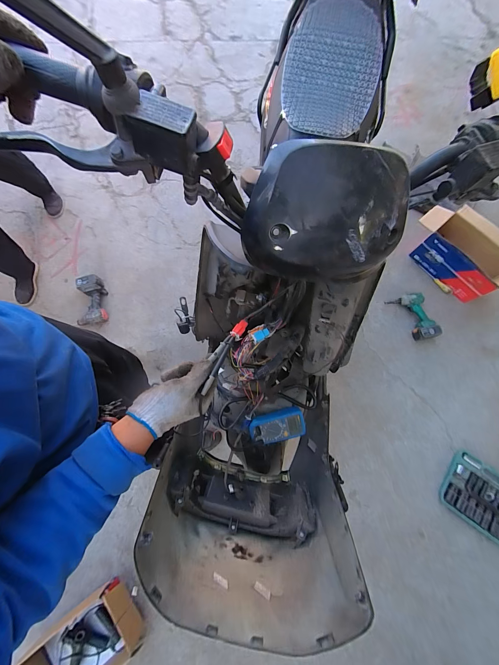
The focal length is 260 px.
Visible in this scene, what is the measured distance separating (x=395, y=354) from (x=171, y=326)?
111.6 cm

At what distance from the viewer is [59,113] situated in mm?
1517

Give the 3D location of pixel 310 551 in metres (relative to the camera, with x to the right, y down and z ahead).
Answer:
(0.130, 0.467, 0.562)

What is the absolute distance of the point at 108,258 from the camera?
1.403 meters

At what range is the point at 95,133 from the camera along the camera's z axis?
156.8 cm

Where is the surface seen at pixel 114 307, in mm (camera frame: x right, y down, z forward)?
(-676, -127, 1321)

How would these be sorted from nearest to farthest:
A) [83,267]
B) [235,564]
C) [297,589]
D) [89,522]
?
[89,522]
[297,589]
[235,564]
[83,267]

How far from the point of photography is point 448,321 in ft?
4.427

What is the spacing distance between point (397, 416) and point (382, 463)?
0.219 metres

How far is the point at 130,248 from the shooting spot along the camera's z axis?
4.639ft

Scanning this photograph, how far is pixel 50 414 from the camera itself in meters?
0.354

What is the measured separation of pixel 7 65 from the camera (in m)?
0.241

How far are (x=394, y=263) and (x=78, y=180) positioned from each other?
185.0cm

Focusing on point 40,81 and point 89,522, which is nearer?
point 40,81

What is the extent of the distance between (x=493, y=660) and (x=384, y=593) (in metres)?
0.397

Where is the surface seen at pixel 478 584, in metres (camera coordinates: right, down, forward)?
(0.889, 0.976, 1.019)

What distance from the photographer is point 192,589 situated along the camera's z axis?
43.8cm

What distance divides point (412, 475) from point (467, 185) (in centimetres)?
121.8

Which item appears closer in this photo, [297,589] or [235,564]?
[297,589]

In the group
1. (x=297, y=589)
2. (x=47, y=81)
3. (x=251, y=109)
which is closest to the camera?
(x=47, y=81)

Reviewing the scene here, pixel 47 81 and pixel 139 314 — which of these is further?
pixel 139 314

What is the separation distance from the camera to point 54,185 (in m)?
1.497

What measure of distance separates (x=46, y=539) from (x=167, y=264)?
1.294 meters
